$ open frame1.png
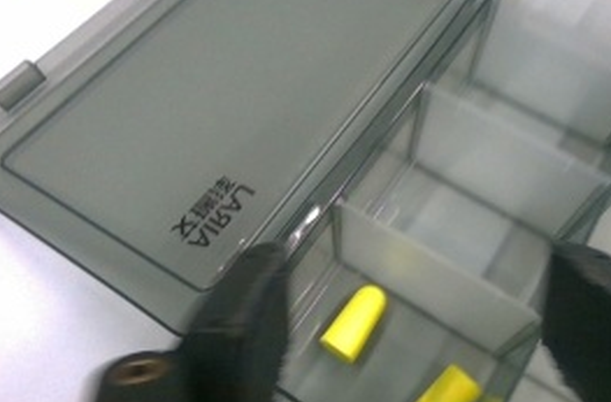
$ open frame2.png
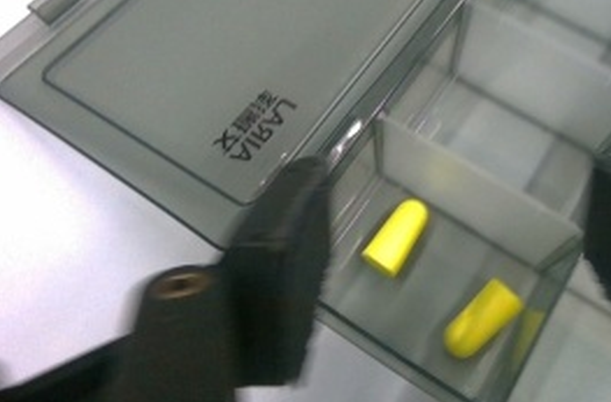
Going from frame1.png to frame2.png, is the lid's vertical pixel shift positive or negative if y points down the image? negative
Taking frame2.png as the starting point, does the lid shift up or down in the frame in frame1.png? down
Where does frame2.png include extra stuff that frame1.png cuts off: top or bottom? bottom
